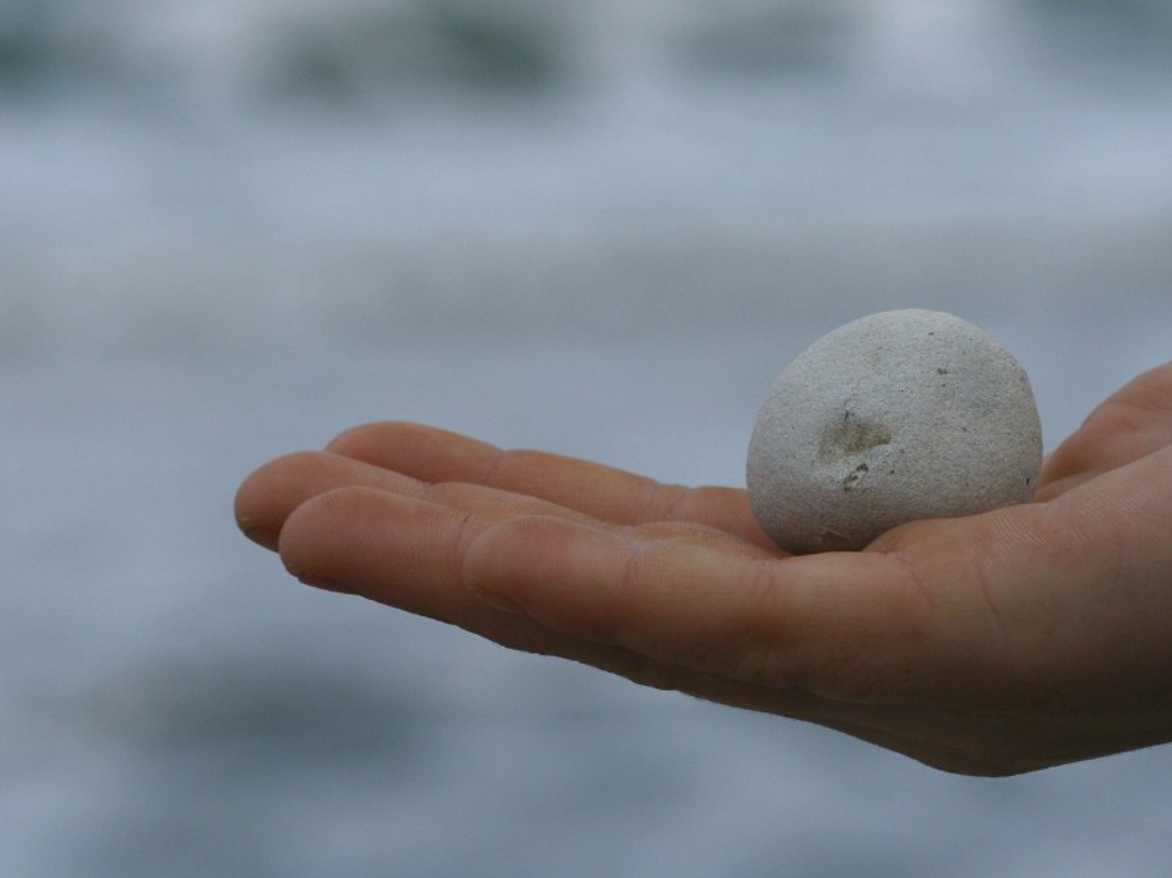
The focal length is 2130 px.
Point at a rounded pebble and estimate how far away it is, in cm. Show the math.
Location: (890, 433)
Opposite edges: (748, 482), (1027, 383)
Apparent size = √((1027 − 748)² + (482 − 383)²) = 296 px
Real size ≈ 4.6 cm
Distance = focal length × real size ÷ apparent size = 2130 × 4.6 ÷ 296 = 33.1 cm
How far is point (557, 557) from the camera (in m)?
0.285
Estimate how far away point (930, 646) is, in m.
0.283
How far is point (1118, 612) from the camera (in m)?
0.288
